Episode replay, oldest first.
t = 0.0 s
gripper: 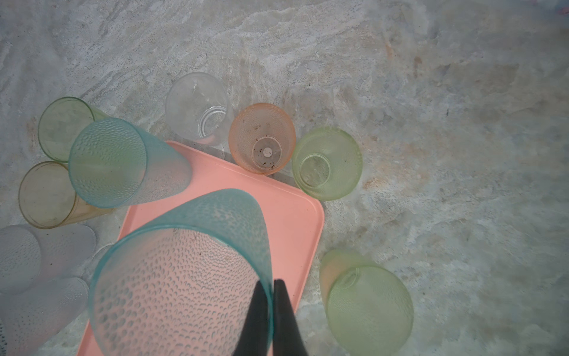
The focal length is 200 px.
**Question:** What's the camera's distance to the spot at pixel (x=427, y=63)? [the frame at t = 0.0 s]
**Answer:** 288 millimeters from the camera.

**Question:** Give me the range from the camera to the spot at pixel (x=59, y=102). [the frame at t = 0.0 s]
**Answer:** The spot at pixel (x=59, y=102) sits about 243 millimeters away.

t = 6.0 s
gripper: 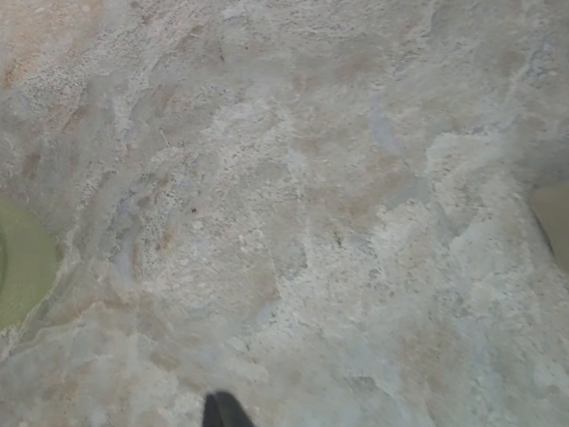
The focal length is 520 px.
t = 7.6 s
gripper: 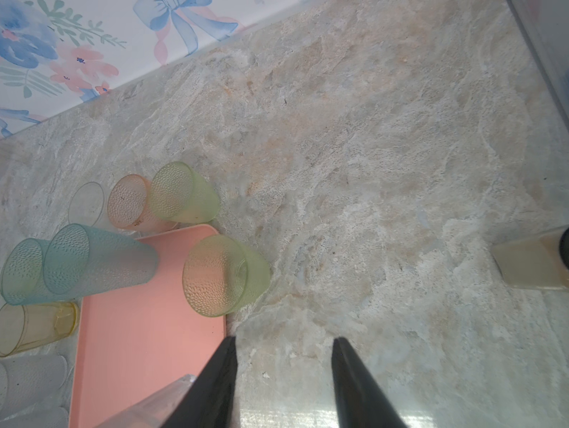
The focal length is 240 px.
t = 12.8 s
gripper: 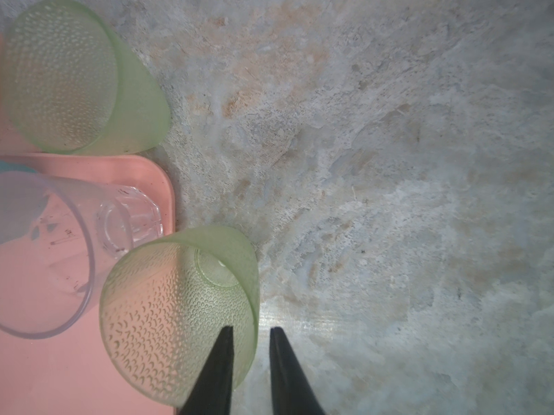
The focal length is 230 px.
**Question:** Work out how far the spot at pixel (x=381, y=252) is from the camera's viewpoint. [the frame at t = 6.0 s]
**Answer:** 318 millimeters from the camera.

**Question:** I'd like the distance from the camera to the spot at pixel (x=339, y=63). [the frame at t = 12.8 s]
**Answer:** Its depth is about 184 millimeters.

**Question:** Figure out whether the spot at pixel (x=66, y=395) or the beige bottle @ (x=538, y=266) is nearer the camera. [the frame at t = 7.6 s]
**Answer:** The beige bottle @ (x=538, y=266), I think.

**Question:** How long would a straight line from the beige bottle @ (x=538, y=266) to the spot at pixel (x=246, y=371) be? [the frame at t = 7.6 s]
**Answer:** It comes to 317 millimeters.

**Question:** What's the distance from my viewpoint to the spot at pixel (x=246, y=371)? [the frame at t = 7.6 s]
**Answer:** Its depth is about 310 millimeters.

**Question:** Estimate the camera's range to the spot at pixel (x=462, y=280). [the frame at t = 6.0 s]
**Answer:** 319 millimeters.

